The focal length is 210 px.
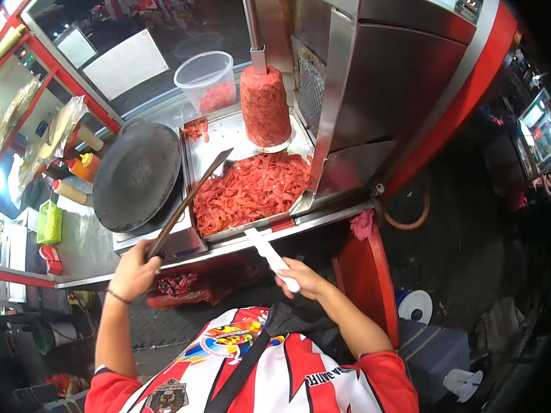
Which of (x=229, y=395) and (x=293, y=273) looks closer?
(x=229, y=395)

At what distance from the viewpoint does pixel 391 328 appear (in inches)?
19.50

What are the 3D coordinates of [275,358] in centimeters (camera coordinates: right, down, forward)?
(0.8, 23.7, 26.8)

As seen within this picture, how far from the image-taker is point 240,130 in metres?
0.640

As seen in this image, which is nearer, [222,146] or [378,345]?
[378,345]

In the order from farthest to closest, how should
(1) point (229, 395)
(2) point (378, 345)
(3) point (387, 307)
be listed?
(3) point (387, 307) → (2) point (378, 345) → (1) point (229, 395)

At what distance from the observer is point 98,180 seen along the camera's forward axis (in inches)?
19.42

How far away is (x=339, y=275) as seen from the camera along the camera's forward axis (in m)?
1.138

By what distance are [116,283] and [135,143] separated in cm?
44.7

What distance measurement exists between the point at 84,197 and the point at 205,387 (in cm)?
96.9

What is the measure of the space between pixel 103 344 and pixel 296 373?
1.133 ft

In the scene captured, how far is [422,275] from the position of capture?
4.994 ft

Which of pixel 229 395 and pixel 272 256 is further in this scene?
pixel 272 256

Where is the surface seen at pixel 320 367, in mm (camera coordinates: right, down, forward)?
(74, 237, 242)

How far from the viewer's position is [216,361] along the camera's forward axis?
255 millimetres

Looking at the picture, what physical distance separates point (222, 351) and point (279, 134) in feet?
1.490

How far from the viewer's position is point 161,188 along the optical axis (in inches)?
18.37

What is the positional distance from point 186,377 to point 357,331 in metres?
0.360

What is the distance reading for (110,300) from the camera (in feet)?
0.817

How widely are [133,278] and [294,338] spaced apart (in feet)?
1.041

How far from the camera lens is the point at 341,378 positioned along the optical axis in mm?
205

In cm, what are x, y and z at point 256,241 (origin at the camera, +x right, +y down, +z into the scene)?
(-4.8, 9.1, 53.8)

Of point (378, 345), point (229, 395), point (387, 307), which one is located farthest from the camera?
point (387, 307)
